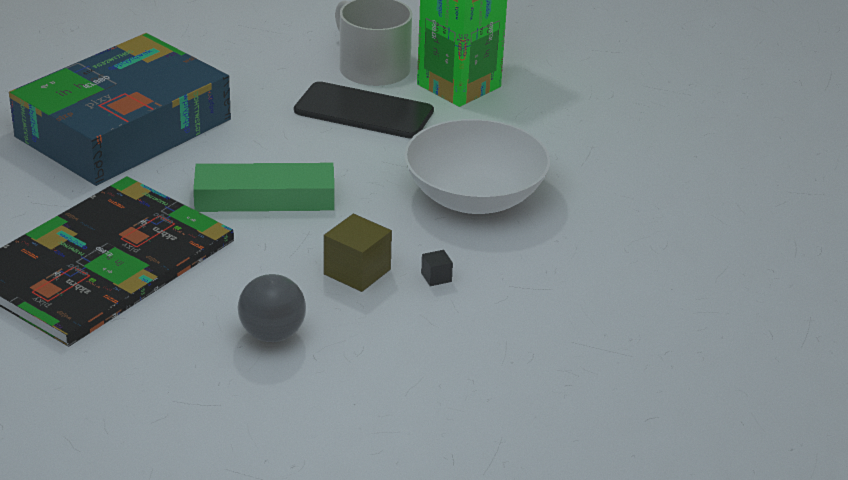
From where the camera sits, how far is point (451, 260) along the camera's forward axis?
1684mm

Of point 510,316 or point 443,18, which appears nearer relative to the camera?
point 510,316

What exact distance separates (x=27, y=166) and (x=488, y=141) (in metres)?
0.524

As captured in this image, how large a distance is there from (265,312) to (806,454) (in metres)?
0.523

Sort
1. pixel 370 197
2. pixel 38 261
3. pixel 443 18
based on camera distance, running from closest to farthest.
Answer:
pixel 38 261 < pixel 370 197 < pixel 443 18

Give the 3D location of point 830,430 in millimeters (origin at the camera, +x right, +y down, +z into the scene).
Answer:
(380, 178, 1525)

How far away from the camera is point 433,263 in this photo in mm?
1679

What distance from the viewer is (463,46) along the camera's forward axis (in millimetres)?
1940

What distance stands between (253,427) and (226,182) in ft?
1.215

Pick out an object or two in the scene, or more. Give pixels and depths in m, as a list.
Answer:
- block [264,187]: 1.775 m

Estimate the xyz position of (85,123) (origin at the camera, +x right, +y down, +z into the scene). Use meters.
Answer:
(-0.376, -0.129, 1.809)

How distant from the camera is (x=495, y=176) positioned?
185.4cm

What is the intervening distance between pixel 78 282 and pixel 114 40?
541 mm

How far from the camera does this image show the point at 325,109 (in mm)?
1957

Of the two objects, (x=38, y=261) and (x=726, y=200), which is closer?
(x=38, y=261)

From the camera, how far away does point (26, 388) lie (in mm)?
1535

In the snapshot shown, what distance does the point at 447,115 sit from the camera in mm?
1971

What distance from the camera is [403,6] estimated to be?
2.038m
